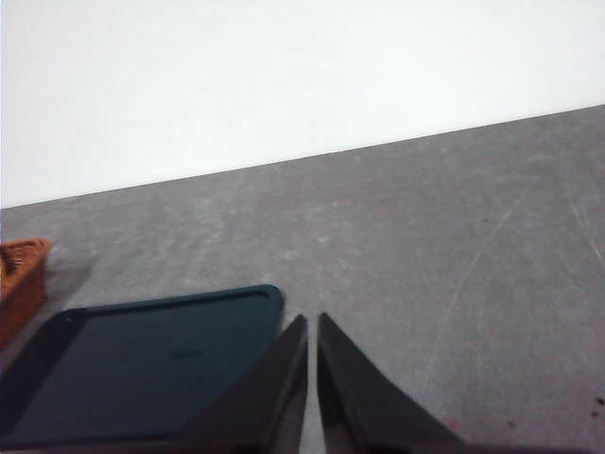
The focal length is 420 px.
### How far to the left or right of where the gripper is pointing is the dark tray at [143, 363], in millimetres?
Should be 153 mm left.

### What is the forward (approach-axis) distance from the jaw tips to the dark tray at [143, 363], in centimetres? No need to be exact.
About 22 cm.

